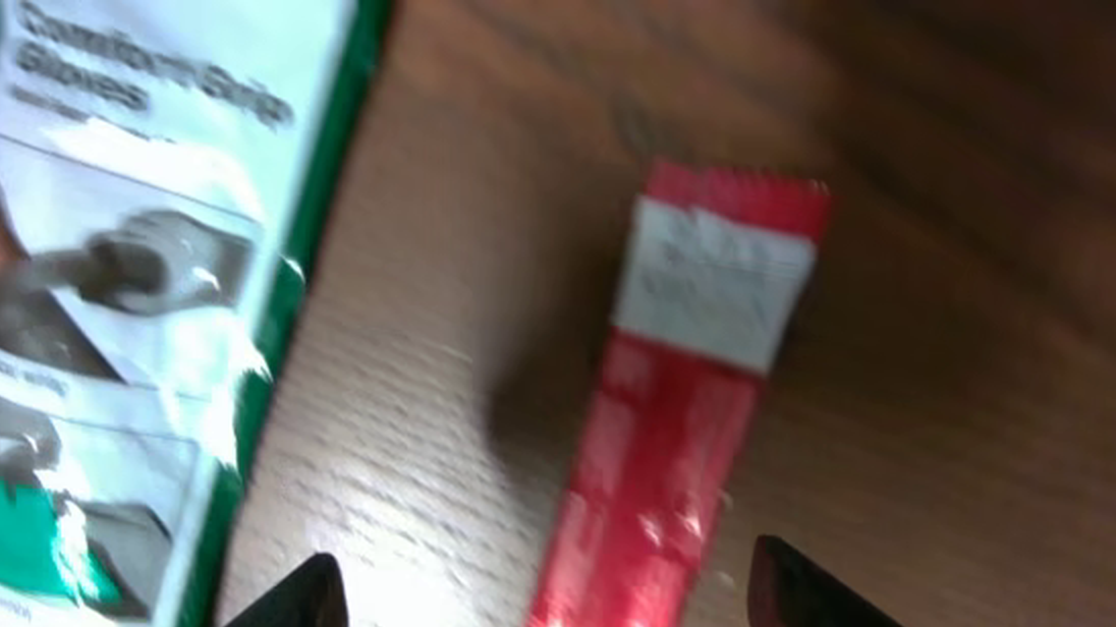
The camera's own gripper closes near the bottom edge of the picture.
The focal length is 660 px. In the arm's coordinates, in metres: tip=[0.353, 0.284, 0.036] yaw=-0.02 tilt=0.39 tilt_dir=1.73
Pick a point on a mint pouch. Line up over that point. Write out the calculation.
Mint pouch: pixel (123, 129)
Going straight down, the gripper lands at: (545, 532)
Offset right in the image ≈ -0.078 m
Offset up in the image ≈ 0.076 m
Image right, in the arm's axes = (cos(yaw), sin(yaw)) = (cos(-0.02), sin(-0.02)) = (1.000, -0.020)
Image up, in the arm's axes = (-sin(yaw), cos(yaw)) = (0.020, 1.000)
Move = offset right × image right + offset up × image up = -0.078 × (1.000, -0.020) + 0.076 × (0.020, 1.000) = (-0.076, 0.078) m
New position = tip + move = (0.353, 0.284) + (-0.076, 0.078) = (0.277, 0.362) m
Length of the move = √((-0.076)² + 0.078²) = 0.109 m
Lined up before moving (within 0.02 m)? 0.109 ≥ 0.02, so no
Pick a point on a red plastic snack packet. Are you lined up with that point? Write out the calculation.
Red plastic snack packet: pixel (730, 224)
Going straight down, the gripper lands at: (545, 532)
Offset right in the image ≈ 0.034 m
Offset up in the image ≈ 0.060 m
Image right, in the arm's axes = (cos(yaw), sin(yaw)) = (cos(-0.02), sin(-0.02)) = (1.000, -0.020)
Image up, in the arm's axes = (-sin(yaw), cos(yaw)) = (0.020, 1.000)
Move = offset right × image right + offset up × image up = 0.034 × (1.000, -0.020) + 0.060 × (0.020, 1.000) = (0.035, 0.059) m
New position = tip + move = (0.353, 0.284) + (0.035, 0.059) = (0.388, 0.343) m
Length of the move = √(0.035² + 0.059²) = 0.069 m
Lined up (within 0.02 m)? 0.069 ≥ 0.02, so no
